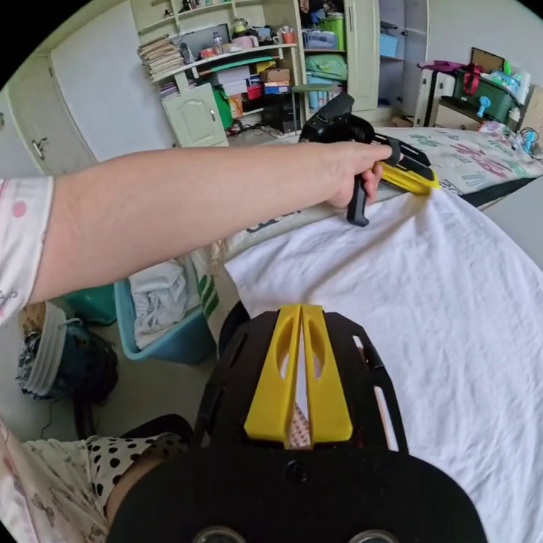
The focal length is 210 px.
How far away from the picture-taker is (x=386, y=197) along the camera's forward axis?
1.390 ft

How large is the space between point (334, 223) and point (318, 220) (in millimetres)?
34

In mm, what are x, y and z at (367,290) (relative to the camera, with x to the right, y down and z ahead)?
(129, 23, 266)

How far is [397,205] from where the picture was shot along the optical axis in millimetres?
395

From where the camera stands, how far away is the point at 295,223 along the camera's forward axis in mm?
413

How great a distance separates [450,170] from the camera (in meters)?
0.505

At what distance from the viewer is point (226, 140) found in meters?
3.043

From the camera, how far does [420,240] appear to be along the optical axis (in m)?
0.311

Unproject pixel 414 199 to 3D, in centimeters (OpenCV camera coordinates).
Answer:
(31.1, -17.8, 40.2)

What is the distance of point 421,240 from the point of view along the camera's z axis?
0.311 m

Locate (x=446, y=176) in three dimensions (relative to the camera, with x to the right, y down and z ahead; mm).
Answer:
(506, -321, 479)

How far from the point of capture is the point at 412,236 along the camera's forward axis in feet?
1.054

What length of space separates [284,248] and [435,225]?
0.290m

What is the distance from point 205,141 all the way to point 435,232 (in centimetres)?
352.0

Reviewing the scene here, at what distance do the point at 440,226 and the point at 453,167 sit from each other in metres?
0.460

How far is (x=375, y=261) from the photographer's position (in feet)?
0.981
